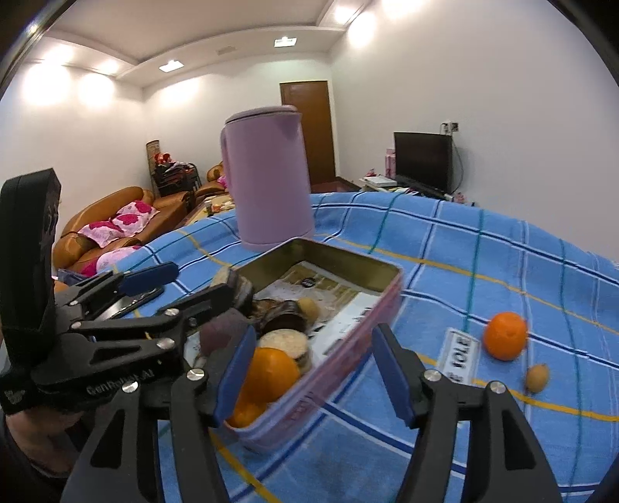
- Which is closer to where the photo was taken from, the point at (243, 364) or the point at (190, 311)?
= point at (243, 364)
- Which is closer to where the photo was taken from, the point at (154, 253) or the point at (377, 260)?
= point at (377, 260)
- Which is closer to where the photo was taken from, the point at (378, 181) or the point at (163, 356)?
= point at (163, 356)
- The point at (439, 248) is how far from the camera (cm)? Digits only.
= 30.5
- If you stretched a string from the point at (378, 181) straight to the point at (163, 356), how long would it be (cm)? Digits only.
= 235.2
